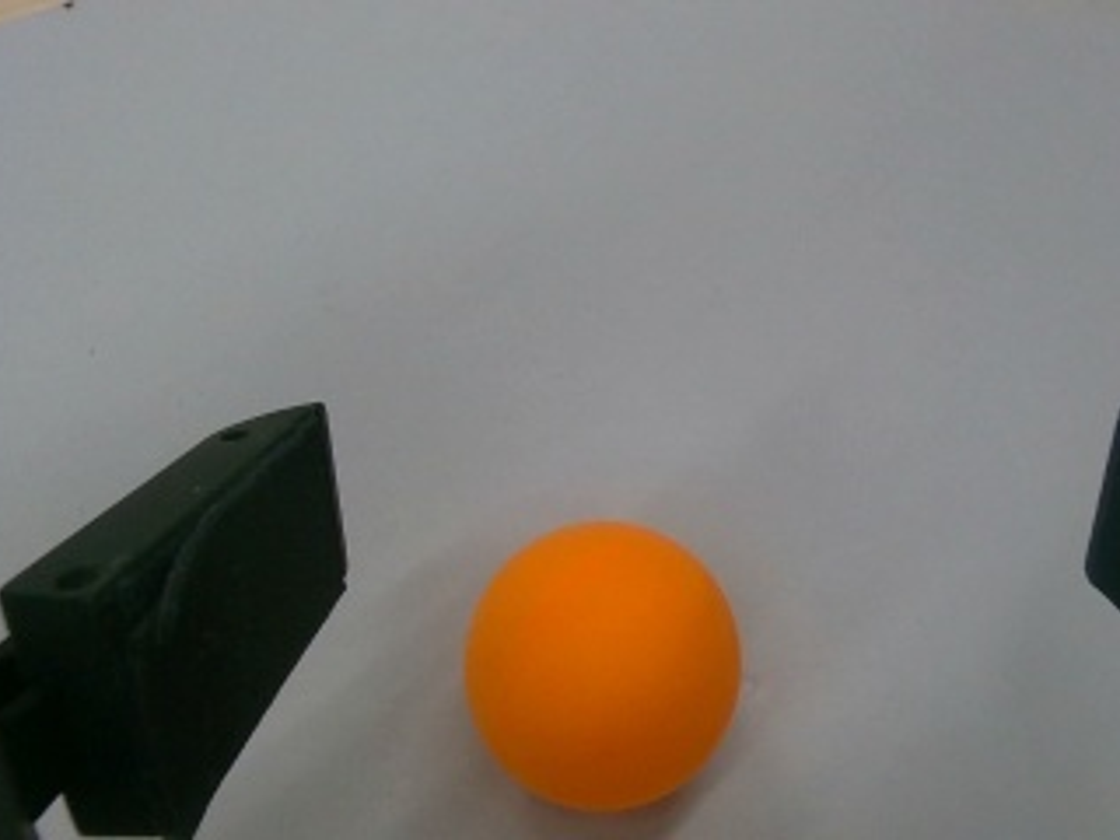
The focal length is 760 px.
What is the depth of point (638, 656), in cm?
10.0
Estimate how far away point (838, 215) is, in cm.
20.2
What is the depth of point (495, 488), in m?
0.149
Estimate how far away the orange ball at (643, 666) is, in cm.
10.6
